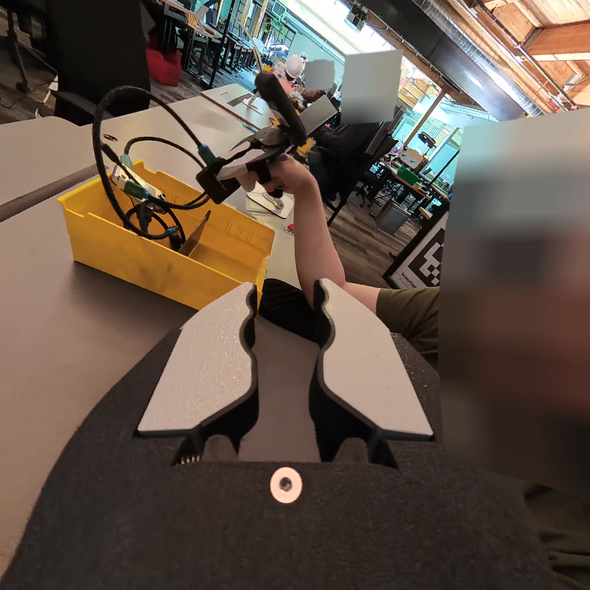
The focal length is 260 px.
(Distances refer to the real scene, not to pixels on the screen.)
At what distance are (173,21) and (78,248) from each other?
5170 millimetres

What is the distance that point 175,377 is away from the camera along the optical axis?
0.07 meters

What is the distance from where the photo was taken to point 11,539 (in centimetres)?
19.3

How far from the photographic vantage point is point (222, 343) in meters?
0.09

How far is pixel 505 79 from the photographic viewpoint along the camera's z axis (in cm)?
465.8

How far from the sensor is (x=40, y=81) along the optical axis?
2077 millimetres

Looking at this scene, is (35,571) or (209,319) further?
(209,319)

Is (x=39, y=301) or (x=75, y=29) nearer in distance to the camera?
(x=39, y=301)

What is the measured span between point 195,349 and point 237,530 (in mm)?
52

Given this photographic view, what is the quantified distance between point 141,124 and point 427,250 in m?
1.04

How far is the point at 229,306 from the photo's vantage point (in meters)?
0.10

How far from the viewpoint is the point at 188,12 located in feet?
11.63

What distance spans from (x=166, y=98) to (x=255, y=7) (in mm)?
3495

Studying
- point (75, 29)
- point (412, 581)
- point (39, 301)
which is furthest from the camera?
point (75, 29)

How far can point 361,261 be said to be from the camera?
2956mm

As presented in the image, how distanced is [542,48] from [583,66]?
0.76 m

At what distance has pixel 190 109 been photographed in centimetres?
131.1

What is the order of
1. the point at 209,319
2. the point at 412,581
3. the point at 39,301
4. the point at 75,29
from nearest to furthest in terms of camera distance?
the point at 412,581
the point at 209,319
the point at 39,301
the point at 75,29

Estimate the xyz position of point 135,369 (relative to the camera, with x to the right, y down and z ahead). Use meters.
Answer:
(-0.047, 0.022, 0.076)

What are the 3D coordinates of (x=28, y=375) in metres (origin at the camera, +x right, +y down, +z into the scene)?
(-0.280, 0.085, 0.267)

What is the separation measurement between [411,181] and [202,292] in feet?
14.94

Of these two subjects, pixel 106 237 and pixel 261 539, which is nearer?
pixel 261 539

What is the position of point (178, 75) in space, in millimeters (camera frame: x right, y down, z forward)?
(-1730, -3242, 3934)
